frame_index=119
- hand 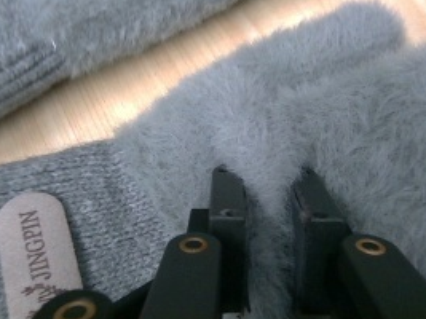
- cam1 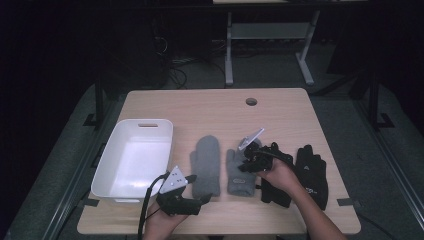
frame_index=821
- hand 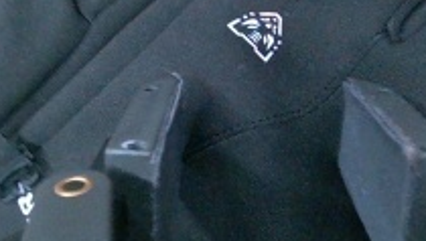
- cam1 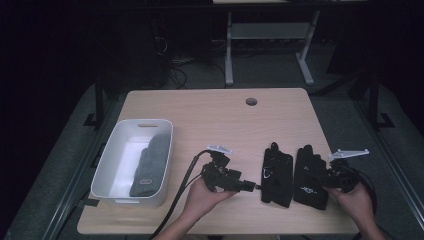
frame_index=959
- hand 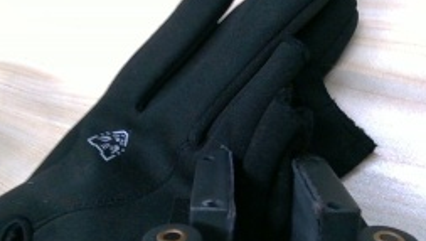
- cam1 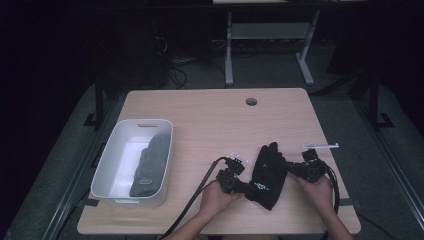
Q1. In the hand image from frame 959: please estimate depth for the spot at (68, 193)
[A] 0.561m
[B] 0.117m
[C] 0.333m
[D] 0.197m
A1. B

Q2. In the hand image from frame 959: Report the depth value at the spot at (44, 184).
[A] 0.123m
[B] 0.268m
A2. A

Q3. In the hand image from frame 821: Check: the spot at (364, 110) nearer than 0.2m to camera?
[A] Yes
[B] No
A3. A

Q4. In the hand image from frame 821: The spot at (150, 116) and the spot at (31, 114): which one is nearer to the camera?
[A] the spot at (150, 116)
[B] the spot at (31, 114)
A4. A

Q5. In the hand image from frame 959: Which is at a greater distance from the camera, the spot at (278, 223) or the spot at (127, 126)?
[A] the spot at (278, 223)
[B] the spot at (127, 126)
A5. B

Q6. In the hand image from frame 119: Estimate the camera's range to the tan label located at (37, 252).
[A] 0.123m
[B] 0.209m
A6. A

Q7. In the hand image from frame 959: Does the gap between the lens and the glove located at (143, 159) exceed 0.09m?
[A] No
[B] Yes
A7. B

